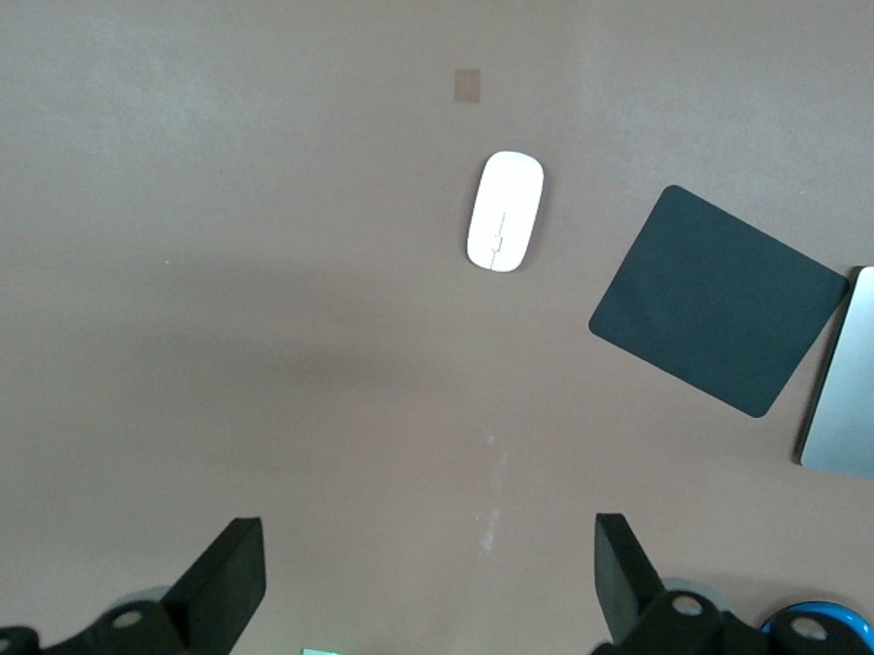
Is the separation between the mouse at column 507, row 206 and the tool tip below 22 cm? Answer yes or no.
no
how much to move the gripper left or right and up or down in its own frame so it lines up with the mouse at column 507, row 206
right: 4.7 cm, up: 13.1 cm
